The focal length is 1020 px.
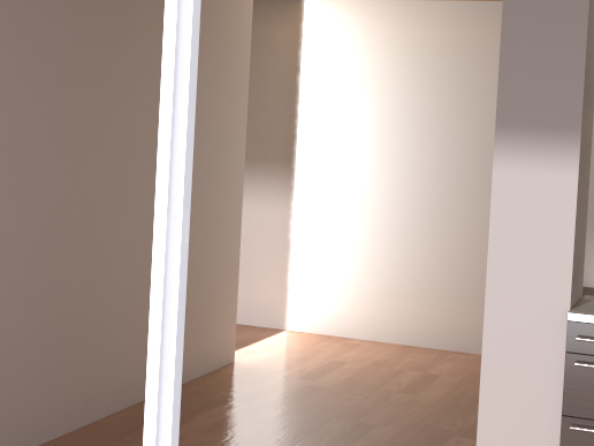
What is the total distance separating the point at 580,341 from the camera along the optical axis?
453cm

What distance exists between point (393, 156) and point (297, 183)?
2.78 ft

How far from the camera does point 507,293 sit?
4.73m

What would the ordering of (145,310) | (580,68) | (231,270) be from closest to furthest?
(580,68) < (145,310) < (231,270)

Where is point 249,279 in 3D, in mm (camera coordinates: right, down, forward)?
(-388, 462, 8565)

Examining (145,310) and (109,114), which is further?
(145,310)

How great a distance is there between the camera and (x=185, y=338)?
6.63 meters

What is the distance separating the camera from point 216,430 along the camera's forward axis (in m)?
5.69

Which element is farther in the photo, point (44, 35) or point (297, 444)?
point (297, 444)

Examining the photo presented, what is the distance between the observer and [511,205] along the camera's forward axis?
15.4 feet

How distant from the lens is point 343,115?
320 inches

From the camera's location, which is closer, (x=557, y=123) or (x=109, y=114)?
(x=557, y=123)

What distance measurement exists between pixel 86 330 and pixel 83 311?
112mm

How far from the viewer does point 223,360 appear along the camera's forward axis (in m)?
7.14

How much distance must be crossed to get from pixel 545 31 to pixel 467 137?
317 cm

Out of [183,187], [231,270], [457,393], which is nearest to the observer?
[183,187]

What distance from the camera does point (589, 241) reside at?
292 inches

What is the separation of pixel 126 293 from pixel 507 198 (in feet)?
7.75

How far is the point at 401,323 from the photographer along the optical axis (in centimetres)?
805

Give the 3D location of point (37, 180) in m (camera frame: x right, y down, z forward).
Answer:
(-1.26, -0.21, 5.13)

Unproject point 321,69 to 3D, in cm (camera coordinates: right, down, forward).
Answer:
(20, -123, 818)

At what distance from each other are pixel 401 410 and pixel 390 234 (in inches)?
83.5

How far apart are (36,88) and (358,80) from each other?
11.5 ft
